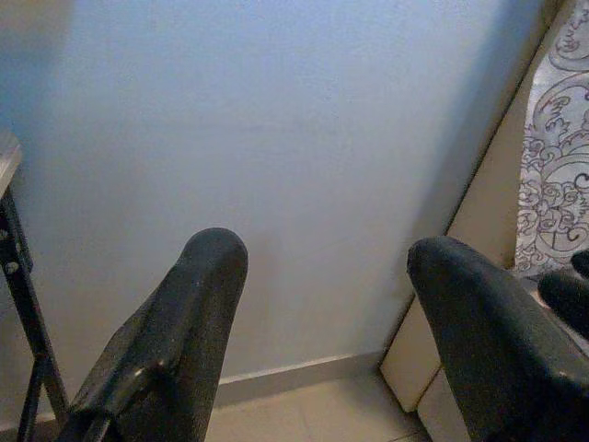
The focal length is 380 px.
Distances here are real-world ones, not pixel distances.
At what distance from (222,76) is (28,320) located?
411mm

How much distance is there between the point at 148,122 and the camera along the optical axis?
43.9cm

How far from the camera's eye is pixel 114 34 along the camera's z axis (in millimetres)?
373

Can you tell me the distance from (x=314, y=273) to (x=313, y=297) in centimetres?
7.2

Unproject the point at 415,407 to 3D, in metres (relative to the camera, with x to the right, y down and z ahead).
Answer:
(0.281, 0.439, 0.893)

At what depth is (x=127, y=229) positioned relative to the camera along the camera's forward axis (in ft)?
1.688

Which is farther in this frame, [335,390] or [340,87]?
[335,390]

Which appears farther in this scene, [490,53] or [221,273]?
[490,53]

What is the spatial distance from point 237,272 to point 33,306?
0.523m

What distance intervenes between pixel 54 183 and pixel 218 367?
460 millimetres

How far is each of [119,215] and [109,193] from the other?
0.113 ft

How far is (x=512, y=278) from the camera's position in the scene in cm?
7.5

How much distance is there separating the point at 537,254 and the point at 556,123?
0.622 ft

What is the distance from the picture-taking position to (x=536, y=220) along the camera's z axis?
1.674 ft

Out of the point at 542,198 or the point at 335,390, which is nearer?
the point at 542,198

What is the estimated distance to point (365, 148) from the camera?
22.90 inches

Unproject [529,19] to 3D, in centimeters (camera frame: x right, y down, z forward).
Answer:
(33.5, -29.5, 53.9)

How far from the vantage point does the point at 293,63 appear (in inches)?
18.08

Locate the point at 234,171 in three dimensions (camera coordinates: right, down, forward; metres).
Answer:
(-0.088, -0.071, 0.522)

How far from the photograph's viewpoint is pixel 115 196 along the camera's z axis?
1.575ft

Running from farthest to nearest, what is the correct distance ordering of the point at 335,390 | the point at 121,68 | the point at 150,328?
the point at 335,390 → the point at 121,68 → the point at 150,328

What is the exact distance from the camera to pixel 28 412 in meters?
0.495

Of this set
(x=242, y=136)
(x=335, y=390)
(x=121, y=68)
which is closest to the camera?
(x=121, y=68)
